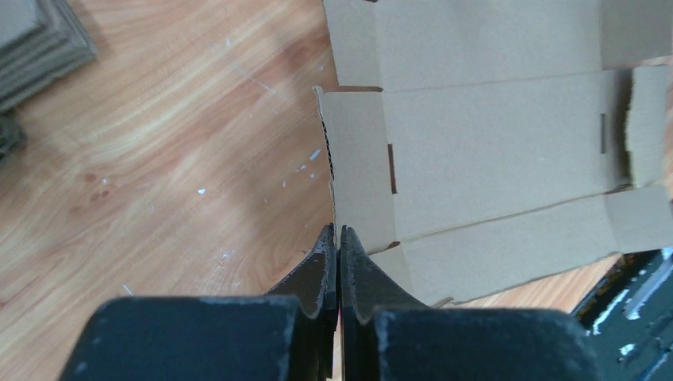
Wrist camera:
Range to the point at 247,282?
[A] 20 cm [B] 40 cm
Answer:
[A]
Quick one: depth of the point at 432,140?
[A] 11 cm [B] 22 cm [C] 6 cm
Answer:
[B]
What depth would a depth sensor at the camera report for the point at 568,155?
[A] 37 cm [B] 25 cm
Answer:
[B]
How far apart, point to point, are the point at 628,133 and the point at 568,155?
[A] 2 cm [B] 5 cm [C] 21 cm [D] 10 cm
Answer:
[B]
Less than 30 cm between the lens and the point at 493,165?
[A] Yes [B] No
Answer:
[A]
